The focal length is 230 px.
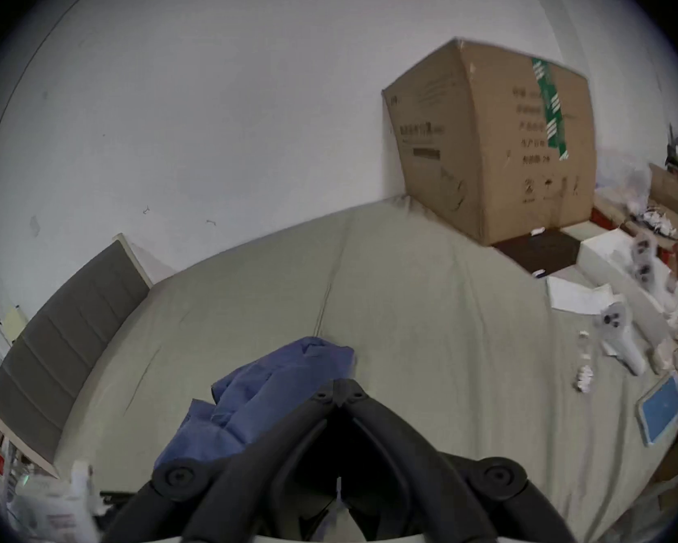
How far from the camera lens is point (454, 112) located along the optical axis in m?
0.412

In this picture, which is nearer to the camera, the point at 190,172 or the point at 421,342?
the point at 421,342

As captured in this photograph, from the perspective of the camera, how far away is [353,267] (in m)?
0.568

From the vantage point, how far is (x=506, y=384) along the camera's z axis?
22.2 centimetres

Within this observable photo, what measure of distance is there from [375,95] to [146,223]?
49.98 inches

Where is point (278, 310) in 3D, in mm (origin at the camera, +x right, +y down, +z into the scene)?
(-135, 86, 502)

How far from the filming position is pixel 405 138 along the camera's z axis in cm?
77.2

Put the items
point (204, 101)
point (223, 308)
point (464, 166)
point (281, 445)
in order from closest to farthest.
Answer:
point (281, 445), point (464, 166), point (223, 308), point (204, 101)

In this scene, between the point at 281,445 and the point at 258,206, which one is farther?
the point at 258,206

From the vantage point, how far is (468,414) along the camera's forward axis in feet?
0.698

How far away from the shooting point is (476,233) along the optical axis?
20.25 inches

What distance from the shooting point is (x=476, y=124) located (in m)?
0.360

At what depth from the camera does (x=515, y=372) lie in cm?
23.1

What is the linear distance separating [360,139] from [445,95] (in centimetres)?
52.2

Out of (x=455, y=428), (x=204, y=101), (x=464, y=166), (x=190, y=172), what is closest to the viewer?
(x=455, y=428)

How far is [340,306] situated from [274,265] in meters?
0.345

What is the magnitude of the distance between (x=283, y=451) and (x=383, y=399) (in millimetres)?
252

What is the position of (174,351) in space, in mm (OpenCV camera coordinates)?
(-427, 201, 474)

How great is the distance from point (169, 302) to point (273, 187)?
0.653 metres

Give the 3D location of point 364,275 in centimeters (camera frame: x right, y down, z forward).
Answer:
(5.7, 0.8, 52.5)

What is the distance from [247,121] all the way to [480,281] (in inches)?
39.69

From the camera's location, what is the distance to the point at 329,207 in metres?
1.018

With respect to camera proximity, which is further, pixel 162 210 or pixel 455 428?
pixel 162 210
